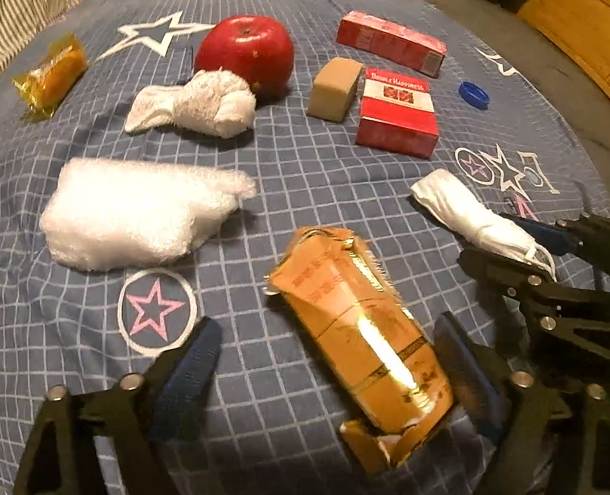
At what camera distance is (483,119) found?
0.263 meters

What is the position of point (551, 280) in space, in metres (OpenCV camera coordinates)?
(0.122, 0.017, 0.110)

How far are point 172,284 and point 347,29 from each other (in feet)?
1.069

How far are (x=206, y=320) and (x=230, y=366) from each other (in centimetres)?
2.2

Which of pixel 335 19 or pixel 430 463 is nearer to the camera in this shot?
pixel 430 463

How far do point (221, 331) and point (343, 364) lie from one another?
52 millimetres

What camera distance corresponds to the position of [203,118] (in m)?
0.163

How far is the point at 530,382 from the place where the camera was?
0.203 ft

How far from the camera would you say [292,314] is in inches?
5.05

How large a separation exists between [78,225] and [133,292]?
0.042m

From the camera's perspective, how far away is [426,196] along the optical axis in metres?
0.164

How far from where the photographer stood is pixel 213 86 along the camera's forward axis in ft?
0.517

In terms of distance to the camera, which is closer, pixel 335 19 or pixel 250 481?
pixel 250 481

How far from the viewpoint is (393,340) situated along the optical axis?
9.4 cm

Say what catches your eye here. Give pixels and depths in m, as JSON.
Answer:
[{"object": "white plastic wad", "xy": [130, 218], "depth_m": 0.117}, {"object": "long red box", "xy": [390, 41], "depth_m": 0.272}, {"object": "mask", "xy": [464, 212], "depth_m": 0.152}, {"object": "blue checked bedspread", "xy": [275, 193], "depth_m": 0.164}, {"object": "blue cap", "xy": [473, 95], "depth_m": 0.265}, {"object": "tan block", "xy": [334, 90], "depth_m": 0.181}]

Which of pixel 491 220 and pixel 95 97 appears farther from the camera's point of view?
pixel 95 97

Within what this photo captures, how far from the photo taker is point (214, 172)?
135 mm

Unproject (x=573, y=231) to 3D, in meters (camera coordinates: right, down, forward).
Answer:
(0.166, -0.010, 0.128)
